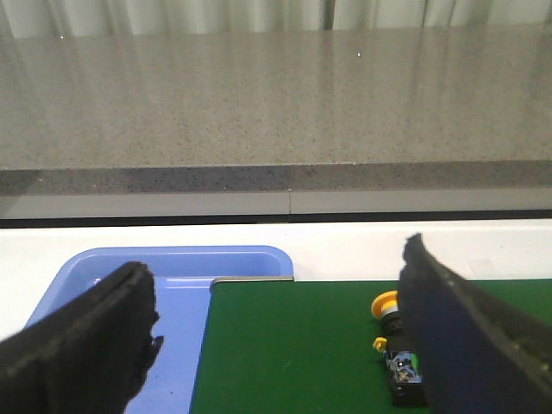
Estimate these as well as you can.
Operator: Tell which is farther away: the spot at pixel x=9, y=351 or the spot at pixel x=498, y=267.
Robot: The spot at pixel x=498, y=267
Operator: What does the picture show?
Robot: Two dark, blurry gripper fingers reach over a white surface holding a blue tray and a dark green board with a black and orange-yellow object on it, with a speckled grey-brown counter behind.
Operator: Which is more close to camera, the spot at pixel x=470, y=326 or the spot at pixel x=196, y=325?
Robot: The spot at pixel x=470, y=326
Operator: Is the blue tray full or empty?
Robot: It looks empty in the visible part.
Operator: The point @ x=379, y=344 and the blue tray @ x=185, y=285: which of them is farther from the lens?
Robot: The blue tray
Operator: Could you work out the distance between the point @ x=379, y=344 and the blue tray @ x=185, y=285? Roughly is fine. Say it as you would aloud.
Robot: Two hundred thirty-five millimetres
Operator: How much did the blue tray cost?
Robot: The photo can't show what the tray cost.
